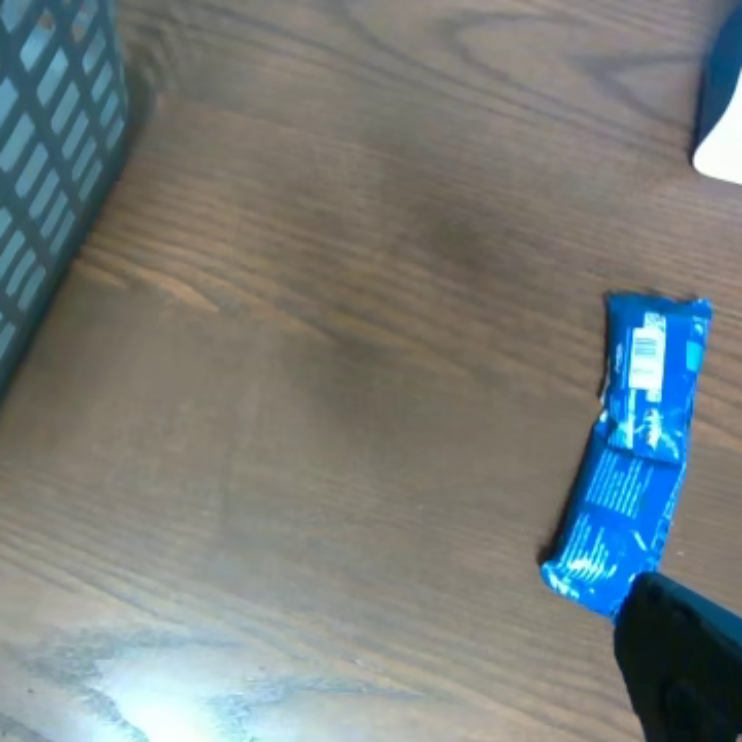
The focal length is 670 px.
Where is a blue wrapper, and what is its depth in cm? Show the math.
Location: (635, 456)
Endpoints: (591, 609), (668, 299)
Apparent span = √((668 - 591)² + (609 - 299)²) = 319 px
Real span ≈ 19.0 cm
Depth = focal length · real span / apparent span = 670 · 19.0 / 319 = 39.9 cm
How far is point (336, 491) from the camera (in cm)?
39.3
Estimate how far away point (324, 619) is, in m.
0.375
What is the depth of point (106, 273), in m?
0.428
